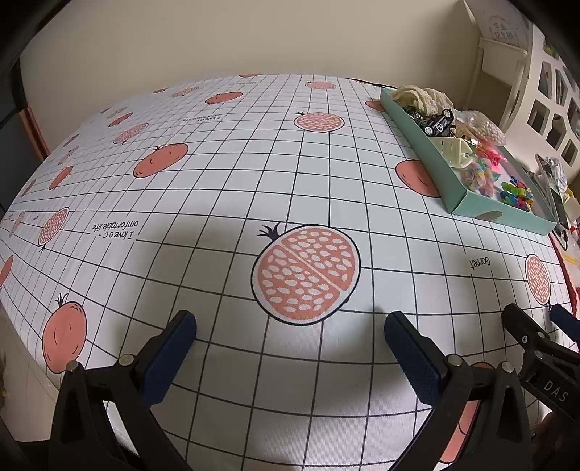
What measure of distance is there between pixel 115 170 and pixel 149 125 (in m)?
0.135

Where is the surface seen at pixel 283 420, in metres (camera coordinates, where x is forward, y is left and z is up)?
(0.084, 0.003, -0.082)

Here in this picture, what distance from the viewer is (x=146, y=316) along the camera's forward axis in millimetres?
112

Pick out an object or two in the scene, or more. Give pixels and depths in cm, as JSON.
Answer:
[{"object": "shallow teal box", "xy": [431, 152], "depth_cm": 17.8}, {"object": "tablecloth", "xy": [225, 188], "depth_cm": 17.4}]

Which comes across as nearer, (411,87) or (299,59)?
(411,87)

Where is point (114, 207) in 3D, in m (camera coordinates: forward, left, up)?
(0.168, 0.173, 0.041)

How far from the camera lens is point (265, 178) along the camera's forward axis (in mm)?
181

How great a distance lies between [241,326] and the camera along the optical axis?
0.367 feet

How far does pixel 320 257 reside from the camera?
13.6 cm

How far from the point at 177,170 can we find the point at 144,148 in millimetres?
112

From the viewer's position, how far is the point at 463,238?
0.146 m

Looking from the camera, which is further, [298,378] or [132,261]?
[132,261]

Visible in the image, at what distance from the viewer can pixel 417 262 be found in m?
0.134

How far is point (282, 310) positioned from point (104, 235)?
171 mm

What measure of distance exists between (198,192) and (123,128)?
1.144ft

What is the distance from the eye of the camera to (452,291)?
0.120 metres

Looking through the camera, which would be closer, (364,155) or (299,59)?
(364,155)

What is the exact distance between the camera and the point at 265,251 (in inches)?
5.47
